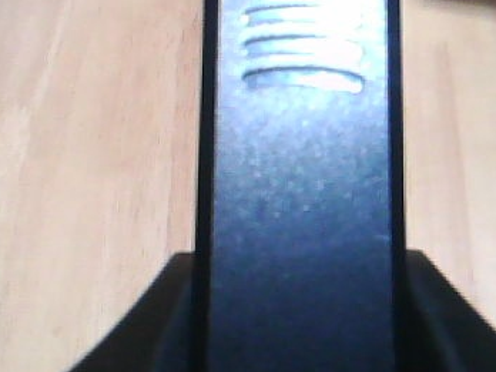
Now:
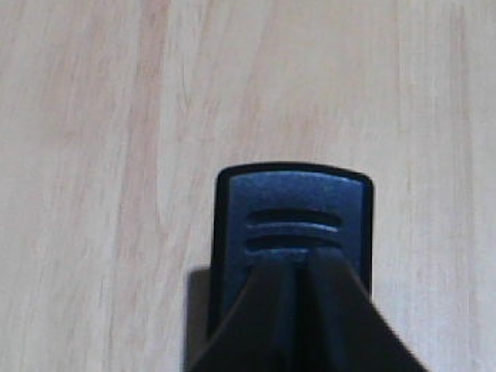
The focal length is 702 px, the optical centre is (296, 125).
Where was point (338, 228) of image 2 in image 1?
moved
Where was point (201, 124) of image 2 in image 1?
hidden
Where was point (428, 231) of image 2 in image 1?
[429, 224]
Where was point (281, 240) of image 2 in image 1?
moved
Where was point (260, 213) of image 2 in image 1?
moved
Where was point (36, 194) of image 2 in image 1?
[99, 213]
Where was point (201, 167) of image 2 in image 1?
hidden
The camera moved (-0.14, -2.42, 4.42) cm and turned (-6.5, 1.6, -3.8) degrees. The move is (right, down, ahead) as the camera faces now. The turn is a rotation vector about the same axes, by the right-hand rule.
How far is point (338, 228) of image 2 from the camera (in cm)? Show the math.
Match in image 1: it moved, so can't triangulate
Depth by eye ≈ 14.2 cm
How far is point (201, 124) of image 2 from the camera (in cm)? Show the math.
Match in image 1: hidden, so can't triangulate
Depth by eye ≈ 23.5 cm
